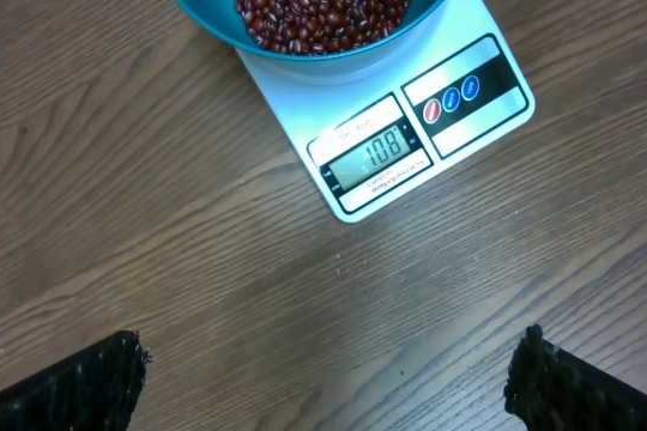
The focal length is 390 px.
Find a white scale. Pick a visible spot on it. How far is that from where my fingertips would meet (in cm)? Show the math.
Where the fingertips would meet: pixel (330, 354), depth ≈ 9.5 cm
White scale: pixel (386, 125), depth ≈ 25.6 cm
Forward = object depth - fingertip depth = 25.6 - 9.5 = 16.1 cm
Right of the fingertips ≈ 3.5 cm
Down from the fingertips ≈ -9.4 cm
Total distance = √(forward² + right² + down²) = √(16.1² + 3.5² + (-9.4)²) = 19.0 cm
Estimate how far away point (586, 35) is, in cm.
26.4
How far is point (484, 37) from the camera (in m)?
0.248
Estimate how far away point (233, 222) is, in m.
0.284
